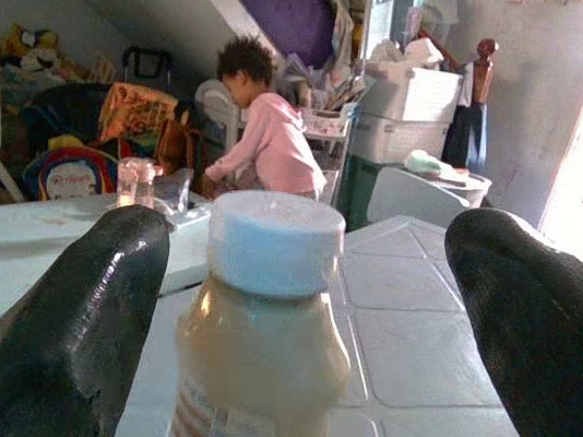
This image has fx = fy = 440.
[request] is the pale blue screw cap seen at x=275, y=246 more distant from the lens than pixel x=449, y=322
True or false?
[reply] False
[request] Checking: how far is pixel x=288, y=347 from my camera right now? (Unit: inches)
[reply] 4.0 inches
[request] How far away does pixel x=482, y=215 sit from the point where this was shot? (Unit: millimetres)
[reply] 95 millimetres
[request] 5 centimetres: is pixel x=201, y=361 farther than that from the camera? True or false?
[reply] True
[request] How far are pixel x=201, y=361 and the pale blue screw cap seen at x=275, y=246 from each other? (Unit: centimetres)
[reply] 3.5 centimetres
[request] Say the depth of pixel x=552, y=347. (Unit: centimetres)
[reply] 7.0 centimetres
